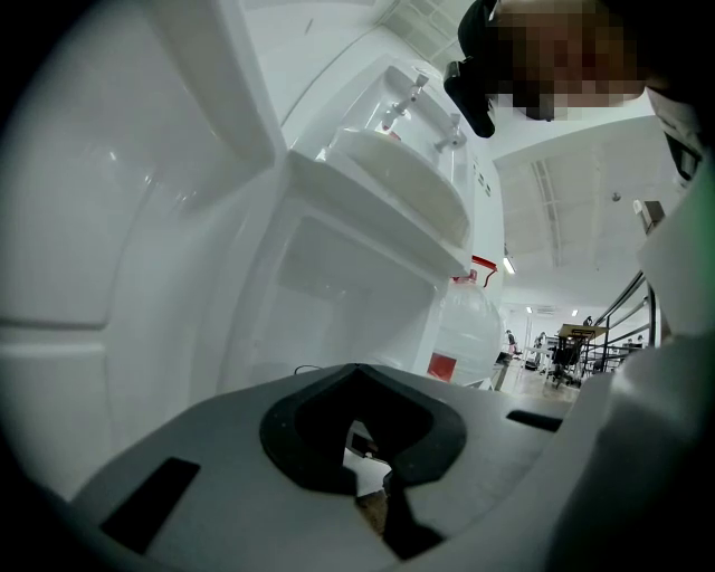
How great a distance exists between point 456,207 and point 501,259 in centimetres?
131.3

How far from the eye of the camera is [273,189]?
0.12 meters

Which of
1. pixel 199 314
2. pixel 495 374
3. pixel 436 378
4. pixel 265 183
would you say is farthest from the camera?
pixel 495 374

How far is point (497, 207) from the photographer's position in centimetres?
109.2

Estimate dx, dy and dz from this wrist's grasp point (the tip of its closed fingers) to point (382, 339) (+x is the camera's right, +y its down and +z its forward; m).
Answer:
(0.046, 0.057, 0.216)

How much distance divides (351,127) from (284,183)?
0.286ft

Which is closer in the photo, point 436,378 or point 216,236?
point 216,236

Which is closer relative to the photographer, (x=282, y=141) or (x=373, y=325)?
(x=282, y=141)

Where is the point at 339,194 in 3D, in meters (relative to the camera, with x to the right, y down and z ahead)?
(-0.017, -0.092, 0.161)

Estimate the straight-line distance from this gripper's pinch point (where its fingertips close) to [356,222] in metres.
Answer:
0.15

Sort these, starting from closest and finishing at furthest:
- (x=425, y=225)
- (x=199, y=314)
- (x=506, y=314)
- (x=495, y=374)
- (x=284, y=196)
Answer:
(x=199, y=314) → (x=284, y=196) → (x=425, y=225) → (x=495, y=374) → (x=506, y=314)

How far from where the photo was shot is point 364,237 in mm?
194

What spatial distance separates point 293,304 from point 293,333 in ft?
0.19

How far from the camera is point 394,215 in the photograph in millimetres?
171

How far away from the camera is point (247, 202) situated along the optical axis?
0.10 metres

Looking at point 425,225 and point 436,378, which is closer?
point 425,225

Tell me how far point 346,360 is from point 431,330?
7.89 inches

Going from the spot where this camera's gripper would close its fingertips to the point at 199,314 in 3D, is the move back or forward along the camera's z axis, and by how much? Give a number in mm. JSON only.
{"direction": "back", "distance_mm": 23}

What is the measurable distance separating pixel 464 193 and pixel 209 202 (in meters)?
0.38

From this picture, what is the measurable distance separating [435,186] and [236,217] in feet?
0.62

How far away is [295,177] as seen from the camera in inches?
5.65

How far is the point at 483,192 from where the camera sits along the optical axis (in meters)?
0.94

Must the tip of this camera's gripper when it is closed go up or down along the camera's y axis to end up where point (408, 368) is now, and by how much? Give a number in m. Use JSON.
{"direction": "down", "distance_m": 0.080}

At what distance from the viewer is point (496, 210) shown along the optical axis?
1.06 meters

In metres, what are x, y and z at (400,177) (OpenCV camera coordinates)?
(0.045, -0.108, 0.150)

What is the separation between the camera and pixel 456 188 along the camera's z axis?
27.6 centimetres

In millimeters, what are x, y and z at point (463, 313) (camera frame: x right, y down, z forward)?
(270, 73, 379)
